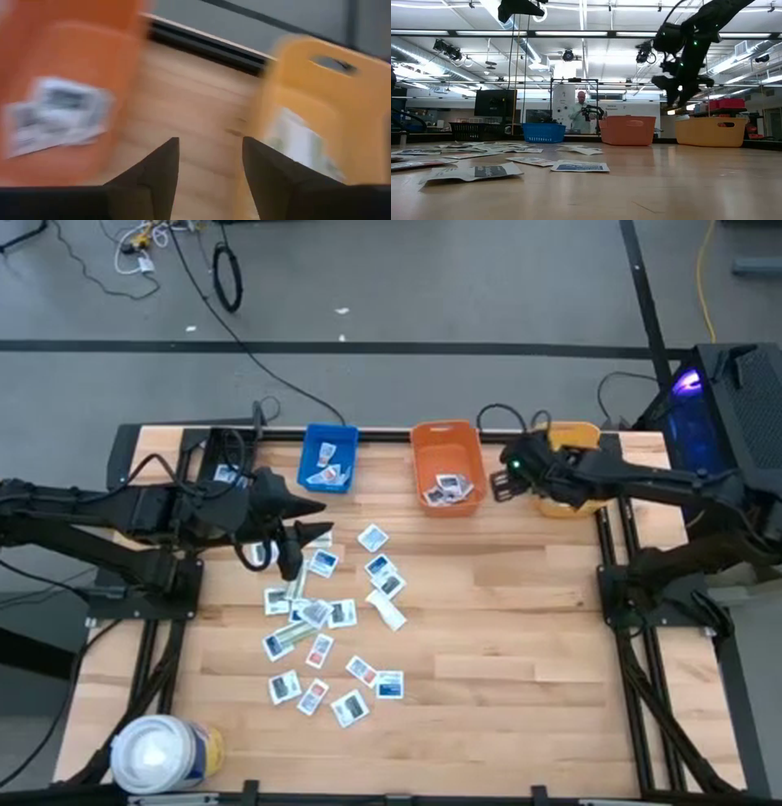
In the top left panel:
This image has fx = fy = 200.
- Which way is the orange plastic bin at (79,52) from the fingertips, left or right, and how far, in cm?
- Left 14.6 centimeters
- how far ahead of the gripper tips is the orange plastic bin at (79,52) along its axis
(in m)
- About 0.146 meters
